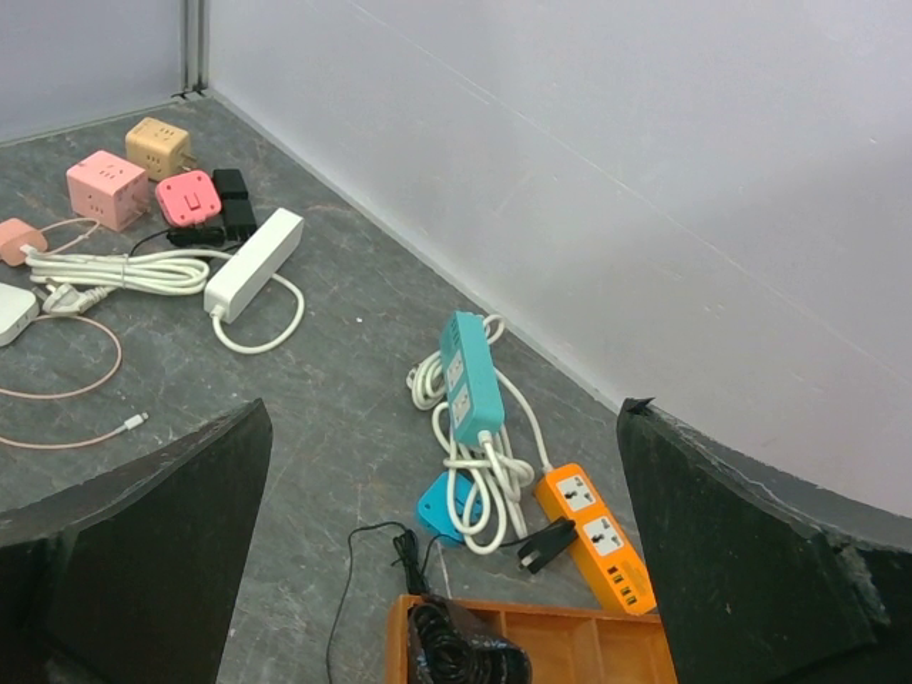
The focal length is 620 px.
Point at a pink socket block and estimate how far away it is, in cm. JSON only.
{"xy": [107, 181], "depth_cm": 67.6}
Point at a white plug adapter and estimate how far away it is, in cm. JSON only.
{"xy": [270, 245], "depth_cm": 69.2}
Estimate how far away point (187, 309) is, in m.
0.670
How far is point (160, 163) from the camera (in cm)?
75.6
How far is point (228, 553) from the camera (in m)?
0.121
